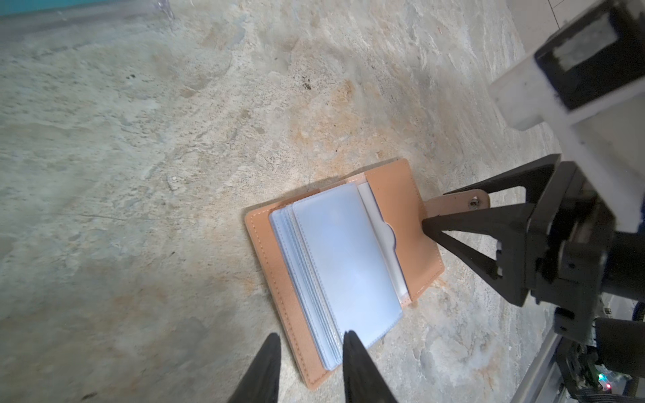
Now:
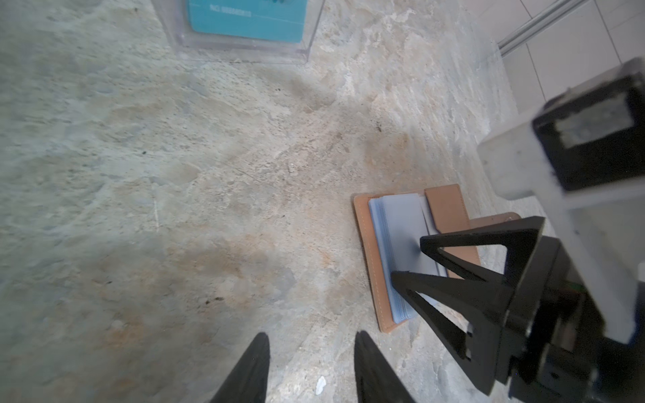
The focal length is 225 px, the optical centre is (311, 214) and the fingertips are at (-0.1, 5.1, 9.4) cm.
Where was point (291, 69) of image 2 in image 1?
[149, 38]
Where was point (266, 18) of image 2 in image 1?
out of view
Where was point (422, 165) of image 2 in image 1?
[376, 116]
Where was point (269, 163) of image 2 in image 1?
[136, 189]
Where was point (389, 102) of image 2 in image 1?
[318, 44]
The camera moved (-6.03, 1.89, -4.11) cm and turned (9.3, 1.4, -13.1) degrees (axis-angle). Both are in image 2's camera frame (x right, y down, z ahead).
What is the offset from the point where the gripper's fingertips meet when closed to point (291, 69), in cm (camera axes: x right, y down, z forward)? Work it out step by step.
Match in image 1: (149, 38)
Lens distortion: small
Without the rotation = (149, 38) rotated by (-9.3, -1.4, 13.1) degrees = (196, 60)
Shift in x = 196 - 291 = -95 px
Pixels from centre = 196 - 311 = -115 px
Depth = (focal length * move right - pixels from centre * move ahead) / shift = (225 * (-6.03) - (-115) * (-4.11)) / (-95) = (-1356.75 - 472.65) / (-95) = -1829.4 / (-95) = 19.3 cm
Right of the camera ~ -1.7 cm
Down from the camera ~ -11.6 cm
Offset = (right, down, depth) - fingertips = (-1.7, -11.6, 19.3) - (-0.1, 5.1, 9.4) = (-1.6, -16.7, 9.9) cm
Would closing now pinch that exact spot? no
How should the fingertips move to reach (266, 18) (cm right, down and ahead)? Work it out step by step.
Match in image 1: out of view, so can't triangulate
Depth by eye ~ 15.8 cm
Right of the camera ~ -3.1 cm
Down from the camera ~ -12.9 cm
Offset = (right, down, depth) - fingertips = (-3.1, -12.9, 15.8) - (-0.1, 5.1, 9.4) = (-3.0, -18.0, 6.4) cm
Would closing now pinch that exact spot? no
